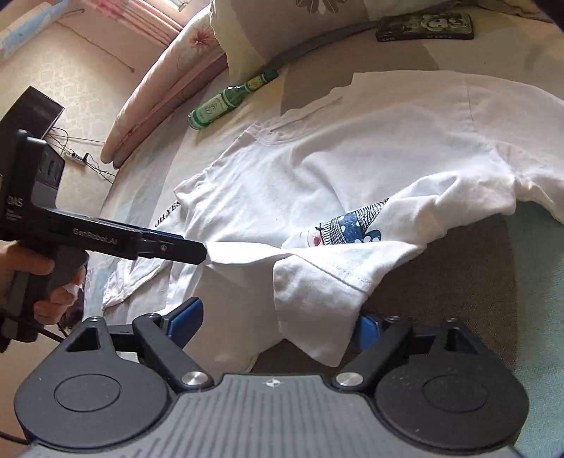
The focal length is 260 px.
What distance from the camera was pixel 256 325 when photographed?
204mm

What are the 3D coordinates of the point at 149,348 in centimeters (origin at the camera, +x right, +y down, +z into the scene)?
(-3.8, 3.3, 6.9)

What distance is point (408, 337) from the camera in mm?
76

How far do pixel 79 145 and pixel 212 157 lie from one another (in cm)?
189.5

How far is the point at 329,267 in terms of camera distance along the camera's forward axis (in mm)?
131

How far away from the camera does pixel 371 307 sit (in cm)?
18.1

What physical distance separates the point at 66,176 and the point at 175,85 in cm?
138.5

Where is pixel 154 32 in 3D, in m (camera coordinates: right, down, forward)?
(-1.135, -2.009, 1.722)

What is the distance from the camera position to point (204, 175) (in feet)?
1.475

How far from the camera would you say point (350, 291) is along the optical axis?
119mm

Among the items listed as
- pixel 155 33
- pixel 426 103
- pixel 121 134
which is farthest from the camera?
pixel 155 33

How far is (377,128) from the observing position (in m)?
0.236

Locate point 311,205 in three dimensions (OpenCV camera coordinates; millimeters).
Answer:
(38, -35, 253)

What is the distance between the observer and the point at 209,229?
14.25 inches

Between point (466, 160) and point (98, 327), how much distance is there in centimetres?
25.5

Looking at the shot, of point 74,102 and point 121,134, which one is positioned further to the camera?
point 74,102

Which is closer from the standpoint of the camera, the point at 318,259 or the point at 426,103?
the point at 318,259

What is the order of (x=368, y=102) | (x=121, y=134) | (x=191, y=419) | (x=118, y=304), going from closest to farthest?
(x=191, y=419), (x=368, y=102), (x=118, y=304), (x=121, y=134)

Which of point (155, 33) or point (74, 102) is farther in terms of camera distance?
point (155, 33)

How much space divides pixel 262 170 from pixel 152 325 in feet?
0.918

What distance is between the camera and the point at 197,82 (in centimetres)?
76.6

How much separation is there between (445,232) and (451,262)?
0.041 metres

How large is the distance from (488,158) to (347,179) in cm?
13.3
